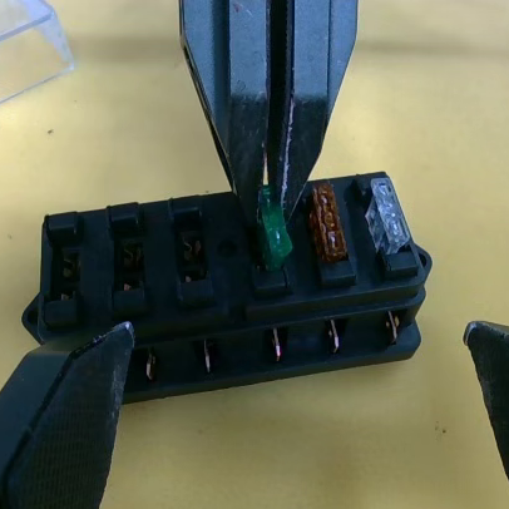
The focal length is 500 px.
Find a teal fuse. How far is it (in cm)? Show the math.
Location: (272, 236)
Edges: (264, 186), (280, 265)
Size in the image = sqrt((280 - 264)^2 + (265 - 186)^2) = 81 px
True size: about 1.8 cm
Distance = focal length * true size / size in the image = 500 * 1.8 / 81 = 11.1 cm
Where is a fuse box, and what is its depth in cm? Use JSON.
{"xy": [228, 293], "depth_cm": 11.3}
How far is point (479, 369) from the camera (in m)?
0.096
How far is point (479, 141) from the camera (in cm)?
17.4
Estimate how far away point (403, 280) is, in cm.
11.2
